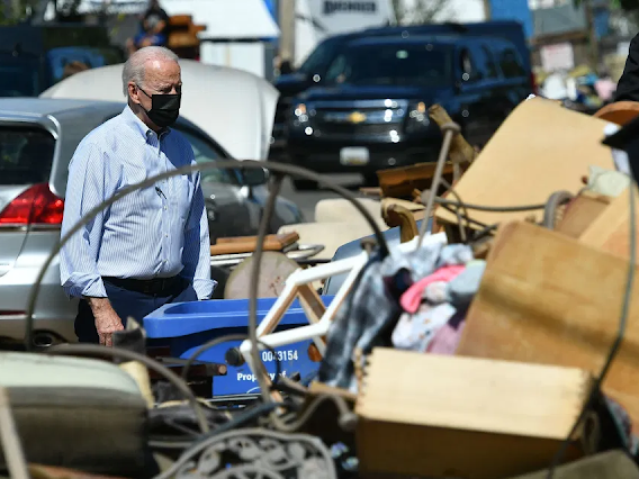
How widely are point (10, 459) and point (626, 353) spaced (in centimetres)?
140

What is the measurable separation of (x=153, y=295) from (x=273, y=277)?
4.49 ft

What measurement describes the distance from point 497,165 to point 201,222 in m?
3.44

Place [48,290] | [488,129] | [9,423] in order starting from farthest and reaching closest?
[488,129] > [48,290] > [9,423]

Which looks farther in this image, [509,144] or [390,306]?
[509,144]

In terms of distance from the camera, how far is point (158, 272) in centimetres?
1000

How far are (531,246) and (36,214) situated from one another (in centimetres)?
762

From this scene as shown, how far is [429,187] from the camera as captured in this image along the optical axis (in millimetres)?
11305

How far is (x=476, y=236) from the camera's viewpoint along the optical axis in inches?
265

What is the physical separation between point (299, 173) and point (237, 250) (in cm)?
718

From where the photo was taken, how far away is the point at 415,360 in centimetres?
556

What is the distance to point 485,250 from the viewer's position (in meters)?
6.27

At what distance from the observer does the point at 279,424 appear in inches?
234

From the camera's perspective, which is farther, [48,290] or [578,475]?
[48,290]

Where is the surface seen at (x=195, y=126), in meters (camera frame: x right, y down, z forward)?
(-0.81, -0.74, 16.39)

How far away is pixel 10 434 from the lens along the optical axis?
519cm

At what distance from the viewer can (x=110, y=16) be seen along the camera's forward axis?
159 ft

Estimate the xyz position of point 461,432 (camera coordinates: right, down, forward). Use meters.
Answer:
(0.31, 0.41, 5.40)

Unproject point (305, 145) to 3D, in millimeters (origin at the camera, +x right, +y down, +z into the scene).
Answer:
(-194, -1294, 34687)

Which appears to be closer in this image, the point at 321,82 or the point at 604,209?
the point at 604,209

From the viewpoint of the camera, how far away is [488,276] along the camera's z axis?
5703 mm

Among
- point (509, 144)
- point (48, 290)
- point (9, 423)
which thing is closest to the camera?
point (9, 423)

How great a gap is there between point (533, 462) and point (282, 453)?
1.89 feet
